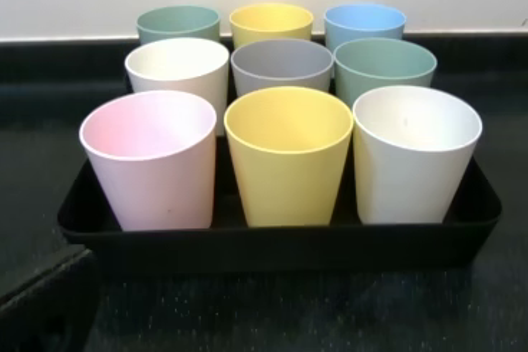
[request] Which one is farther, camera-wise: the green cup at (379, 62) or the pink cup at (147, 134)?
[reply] green cup
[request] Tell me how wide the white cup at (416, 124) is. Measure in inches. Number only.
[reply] 2.6
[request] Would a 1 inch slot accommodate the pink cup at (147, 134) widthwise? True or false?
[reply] False
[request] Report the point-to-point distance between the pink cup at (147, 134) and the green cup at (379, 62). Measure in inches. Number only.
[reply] 8.0
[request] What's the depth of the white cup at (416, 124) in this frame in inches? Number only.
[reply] 12.3
